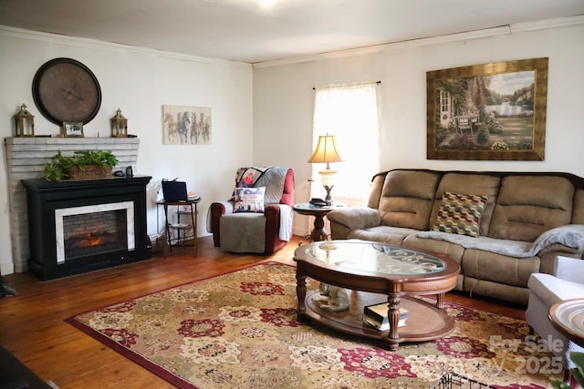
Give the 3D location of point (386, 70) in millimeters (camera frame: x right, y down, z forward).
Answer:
(1084, -1424, 5402)

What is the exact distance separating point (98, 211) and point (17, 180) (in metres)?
0.80

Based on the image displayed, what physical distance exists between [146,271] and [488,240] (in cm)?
330

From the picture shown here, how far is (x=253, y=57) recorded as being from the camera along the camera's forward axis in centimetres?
626

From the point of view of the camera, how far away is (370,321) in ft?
10.4

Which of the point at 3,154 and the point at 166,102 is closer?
the point at 3,154

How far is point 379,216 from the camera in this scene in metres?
5.04

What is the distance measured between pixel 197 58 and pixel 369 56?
87.4 inches

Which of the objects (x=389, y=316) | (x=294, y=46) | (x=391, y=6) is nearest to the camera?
(x=389, y=316)

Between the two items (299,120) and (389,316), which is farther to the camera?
(299,120)

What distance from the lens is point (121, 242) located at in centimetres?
509

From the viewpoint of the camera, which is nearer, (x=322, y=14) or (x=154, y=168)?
(x=322, y=14)

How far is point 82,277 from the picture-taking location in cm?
457

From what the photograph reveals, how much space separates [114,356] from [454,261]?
2.50m

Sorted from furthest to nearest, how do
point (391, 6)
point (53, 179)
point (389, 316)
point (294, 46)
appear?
1. point (294, 46)
2. point (53, 179)
3. point (391, 6)
4. point (389, 316)

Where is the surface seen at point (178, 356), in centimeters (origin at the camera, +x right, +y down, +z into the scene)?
(-71, 101, 293)

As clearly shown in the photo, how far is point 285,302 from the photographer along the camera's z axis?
387cm

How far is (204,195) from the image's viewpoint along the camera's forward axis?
6.41m

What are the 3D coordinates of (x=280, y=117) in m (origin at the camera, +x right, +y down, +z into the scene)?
(-0.16, -1.06, 6.54)

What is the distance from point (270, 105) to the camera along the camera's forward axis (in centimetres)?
665

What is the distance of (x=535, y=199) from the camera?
4250mm

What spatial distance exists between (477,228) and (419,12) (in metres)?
2.00

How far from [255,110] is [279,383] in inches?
191
